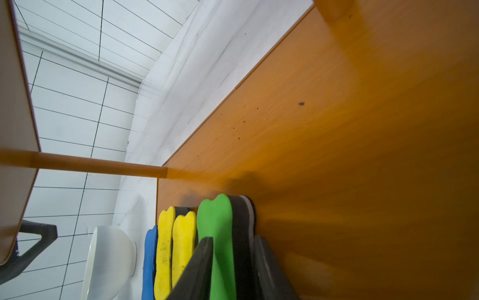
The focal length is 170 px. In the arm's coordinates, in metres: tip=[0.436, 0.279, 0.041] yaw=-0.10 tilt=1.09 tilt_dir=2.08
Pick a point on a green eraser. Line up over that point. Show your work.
Green eraser: pixel (215, 220)
Going straight down, the gripper lands at: (234, 245)
Offset right in the picture ≈ -0.009 m
Offset up in the picture ≈ 0.012 m
Picture right, in the arm's axes = (cos(yaw), sin(yaw)) = (cos(-0.10), sin(-0.10)) = (0.995, -0.100)
Picture up, in the arm's axes = (-sin(yaw), cos(yaw)) = (0.100, 0.995)
Move = offset right * picture right + offset up * picture up = -0.009 * (0.995, -0.100) + 0.012 * (0.100, 0.995) = (-0.008, 0.013) m
Goal = tip + move = (0.436, 0.279) + (-0.008, 0.013) = (0.428, 0.292) m
Length of the move = sqrt((-0.008)^2 + 0.013^2) = 0.015 m
Lined up before the move (within 0.02 m)? 0.015 < 0.02, so yes
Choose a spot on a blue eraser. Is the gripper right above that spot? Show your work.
Blue eraser: pixel (149, 259)
Going straight down, the gripper lands at: (234, 245)
Offset right in the picture ≈ -0.124 m
Offset up in the picture ≈ -0.025 m
Picture right, in the arm's axes = (cos(yaw), sin(yaw)) = (cos(-0.10), sin(-0.10)) = (0.995, -0.100)
Picture up, in the arm's axes = (-sin(yaw), cos(yaw)) = (0.100, 0.995)
Move = offset right * picture right + offset up * picture up = -0.124 * (0.995, -0.100) + (-0.025) * (0.100, 0.995) = (-0.126, -0.012) m
Goal = tip + move = (0.436, 0.279) + (-0.126, -0.012) = (0.310, 0.267) m
Length of the move = sqrt((-0.126)^2 + (-0.012)^2) = 0.127 m
Lined up (within 0.02 m)? 0.127 >= 0.02, so no
